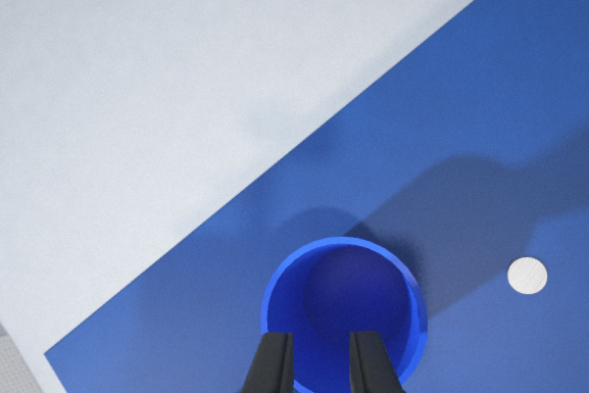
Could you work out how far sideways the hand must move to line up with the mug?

Right 0.011 metres.

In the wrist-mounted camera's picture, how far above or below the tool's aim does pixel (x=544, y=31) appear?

Up 0.138 metres.

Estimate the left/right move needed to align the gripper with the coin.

Right 0.124 metres.

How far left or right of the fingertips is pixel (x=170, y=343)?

Left 0.105 metres.

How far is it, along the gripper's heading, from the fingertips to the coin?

0.087 metres.

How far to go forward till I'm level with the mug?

0.096 metres.

